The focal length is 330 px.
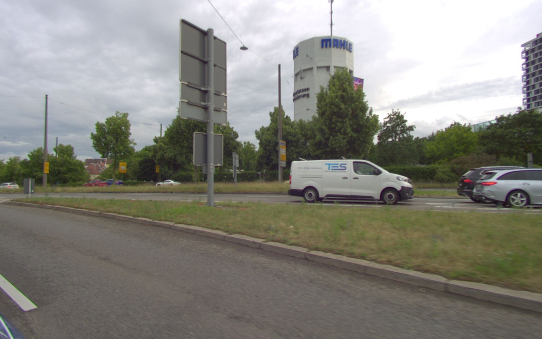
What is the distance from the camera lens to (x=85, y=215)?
1066 cm

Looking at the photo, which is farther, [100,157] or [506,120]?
[506,120]

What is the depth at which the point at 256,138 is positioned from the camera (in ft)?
178

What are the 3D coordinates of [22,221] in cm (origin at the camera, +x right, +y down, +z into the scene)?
(-743, 151, 957)

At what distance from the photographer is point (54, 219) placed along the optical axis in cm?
1003

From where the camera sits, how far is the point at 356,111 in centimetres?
2649

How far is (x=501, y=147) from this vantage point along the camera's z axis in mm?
54926

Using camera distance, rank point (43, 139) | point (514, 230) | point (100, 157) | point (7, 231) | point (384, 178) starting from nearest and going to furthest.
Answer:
point (514, 230) < point (7, 231) < point (384, 178) < point (100, 157) < point (43, 139)

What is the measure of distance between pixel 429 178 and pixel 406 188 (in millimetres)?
38906

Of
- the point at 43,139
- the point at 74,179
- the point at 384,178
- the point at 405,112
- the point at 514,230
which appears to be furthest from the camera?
the point at 74,179

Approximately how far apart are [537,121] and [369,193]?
54.6 meters

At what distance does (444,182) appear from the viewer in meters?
44.8

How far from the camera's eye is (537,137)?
52.2m

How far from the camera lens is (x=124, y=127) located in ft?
115

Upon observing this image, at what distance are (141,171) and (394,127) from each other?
44.7 metres

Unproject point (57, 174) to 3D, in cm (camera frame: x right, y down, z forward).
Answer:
(-4585, 115, 6870)

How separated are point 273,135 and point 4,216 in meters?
43.4

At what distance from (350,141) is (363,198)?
1411 cm

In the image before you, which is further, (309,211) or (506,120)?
(506,120)

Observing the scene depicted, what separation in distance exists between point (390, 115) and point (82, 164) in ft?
209

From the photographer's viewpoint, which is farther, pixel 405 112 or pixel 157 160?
pixel 157 160

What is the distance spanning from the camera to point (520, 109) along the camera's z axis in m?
54.7

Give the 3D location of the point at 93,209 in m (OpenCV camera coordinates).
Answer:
(-6.21, 1.35, 11.27)
